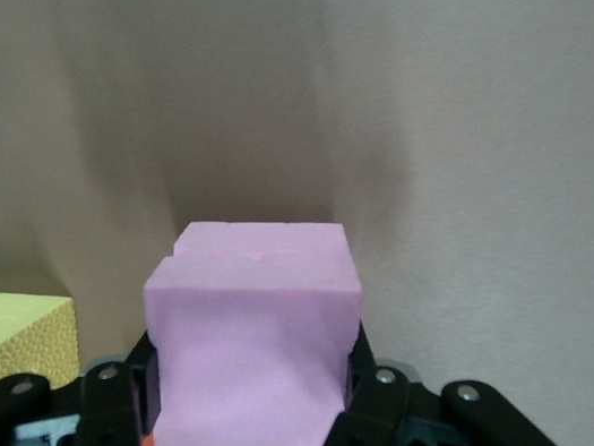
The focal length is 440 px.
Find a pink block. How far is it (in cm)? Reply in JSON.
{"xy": [254, 305], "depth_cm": 12.1}
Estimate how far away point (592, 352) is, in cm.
18.1
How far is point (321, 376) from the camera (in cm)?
12.6
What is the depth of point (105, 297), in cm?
22.0
